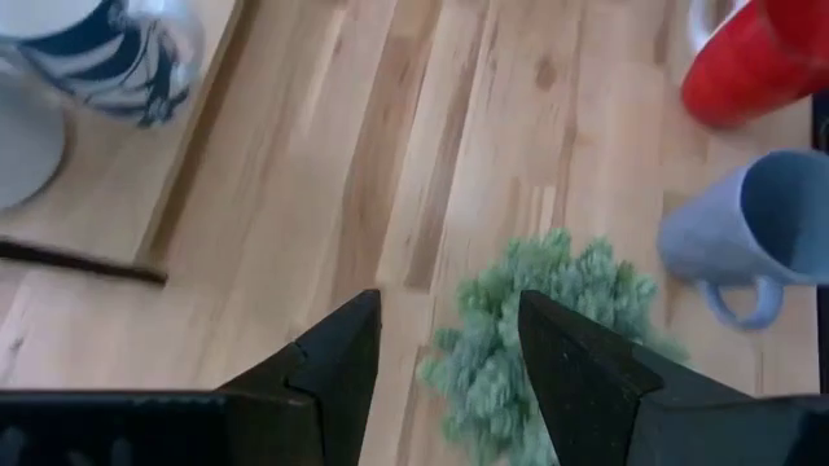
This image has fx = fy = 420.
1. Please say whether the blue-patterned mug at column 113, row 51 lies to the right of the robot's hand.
No
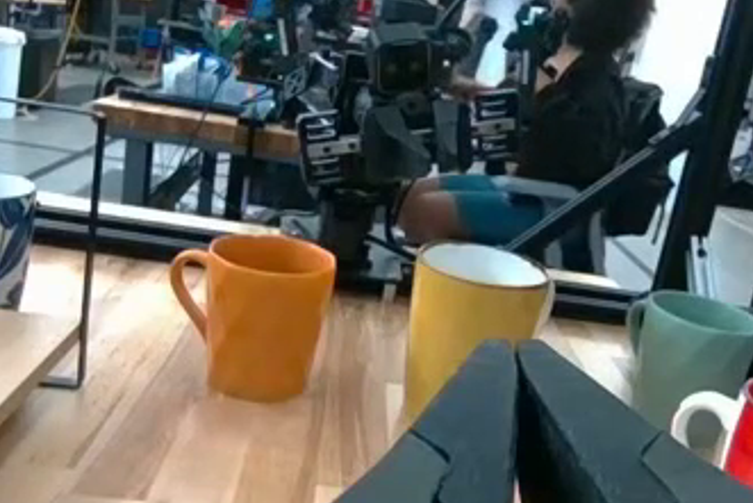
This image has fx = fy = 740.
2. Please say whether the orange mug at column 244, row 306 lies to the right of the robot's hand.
No
